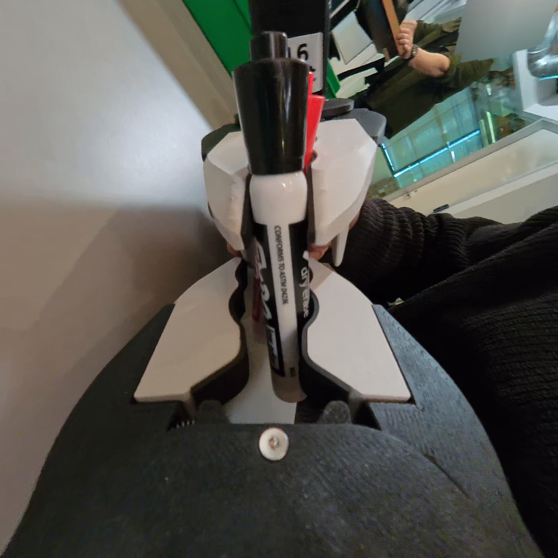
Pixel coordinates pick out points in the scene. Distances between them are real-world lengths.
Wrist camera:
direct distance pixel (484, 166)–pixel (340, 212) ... 4052 millimetres
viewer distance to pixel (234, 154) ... 99 millimetres
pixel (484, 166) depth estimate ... 2975 millimetres
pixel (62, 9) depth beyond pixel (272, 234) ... 76 millimetres
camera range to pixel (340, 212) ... 72 millimetres
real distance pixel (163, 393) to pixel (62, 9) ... 237 millimetres
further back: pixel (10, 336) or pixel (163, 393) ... Pixel (10, 336)
